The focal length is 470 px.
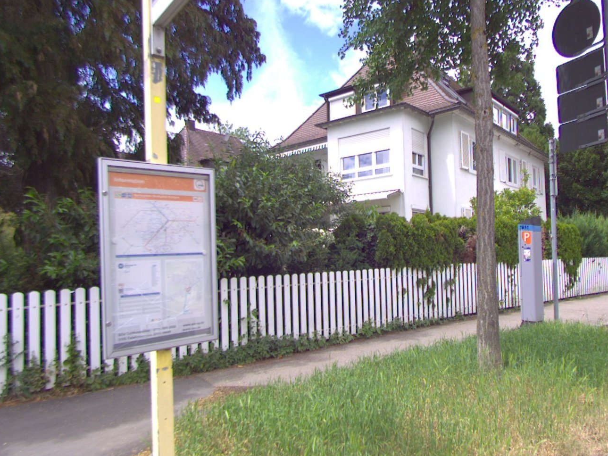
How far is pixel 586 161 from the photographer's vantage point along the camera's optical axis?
26.3 m

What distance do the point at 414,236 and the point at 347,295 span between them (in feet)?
6.29

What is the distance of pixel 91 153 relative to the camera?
8.10 metres

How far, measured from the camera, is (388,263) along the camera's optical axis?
27.0 feet

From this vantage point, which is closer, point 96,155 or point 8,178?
point 96,155

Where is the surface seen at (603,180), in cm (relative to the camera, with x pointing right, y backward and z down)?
(1804, -2684, -277)

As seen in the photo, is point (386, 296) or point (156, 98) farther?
point (386, 296)

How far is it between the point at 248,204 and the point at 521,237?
4.57 m

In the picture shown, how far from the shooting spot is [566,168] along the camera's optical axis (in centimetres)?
2804

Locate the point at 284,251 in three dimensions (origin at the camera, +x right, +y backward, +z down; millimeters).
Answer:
(-278, -6776, 327)

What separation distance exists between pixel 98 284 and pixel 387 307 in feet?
14.7

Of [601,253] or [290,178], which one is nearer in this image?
[290,178]

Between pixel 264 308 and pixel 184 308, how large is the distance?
152 centimetres

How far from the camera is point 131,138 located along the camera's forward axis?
28.6ft

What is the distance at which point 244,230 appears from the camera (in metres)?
7.02

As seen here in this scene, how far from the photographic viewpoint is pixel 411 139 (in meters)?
17.1

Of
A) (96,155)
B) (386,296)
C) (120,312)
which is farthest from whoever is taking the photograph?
(386,296)

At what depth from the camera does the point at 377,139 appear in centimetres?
1761

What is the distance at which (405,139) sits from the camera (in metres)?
16.9

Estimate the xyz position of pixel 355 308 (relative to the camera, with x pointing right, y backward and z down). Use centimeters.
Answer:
(85, -755, 126)

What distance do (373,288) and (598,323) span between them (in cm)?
429

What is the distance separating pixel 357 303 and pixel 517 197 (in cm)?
844

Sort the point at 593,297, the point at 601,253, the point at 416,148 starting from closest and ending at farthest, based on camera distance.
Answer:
the point at 593,297 < the point at 601,253 < the point at 416,148
